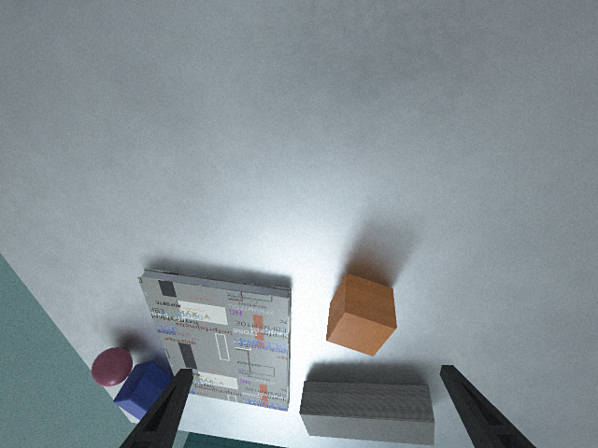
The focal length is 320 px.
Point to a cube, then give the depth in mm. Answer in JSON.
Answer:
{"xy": [361, 315], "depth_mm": 231}

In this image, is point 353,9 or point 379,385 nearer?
point 353,9

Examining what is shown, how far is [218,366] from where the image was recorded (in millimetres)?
359

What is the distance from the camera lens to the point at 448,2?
0.503ft

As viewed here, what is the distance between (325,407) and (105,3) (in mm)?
380

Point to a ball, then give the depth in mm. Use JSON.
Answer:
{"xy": [111, 367], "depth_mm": 362}

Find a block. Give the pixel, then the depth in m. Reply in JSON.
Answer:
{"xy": [368, 412], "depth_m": 0.325}

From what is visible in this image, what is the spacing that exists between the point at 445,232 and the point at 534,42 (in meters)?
0.119

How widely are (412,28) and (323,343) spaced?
275 millimetres

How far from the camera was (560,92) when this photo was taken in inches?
6.58

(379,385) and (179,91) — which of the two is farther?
(379,385)

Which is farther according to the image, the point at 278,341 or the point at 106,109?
the point at 278,341

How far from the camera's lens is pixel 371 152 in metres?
0.202

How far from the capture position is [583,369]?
283mm

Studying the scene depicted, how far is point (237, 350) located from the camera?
33.4 cm

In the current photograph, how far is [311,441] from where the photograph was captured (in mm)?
461

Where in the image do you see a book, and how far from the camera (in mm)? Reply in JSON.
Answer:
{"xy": [224, 335], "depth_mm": 323}

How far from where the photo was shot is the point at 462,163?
197 mm

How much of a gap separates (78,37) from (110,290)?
236 mm

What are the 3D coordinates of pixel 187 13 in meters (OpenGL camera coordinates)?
(-0.061, 0.115, -0.174)

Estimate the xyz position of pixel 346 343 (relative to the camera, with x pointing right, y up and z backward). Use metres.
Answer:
(0.037, -0.093, -0.251)
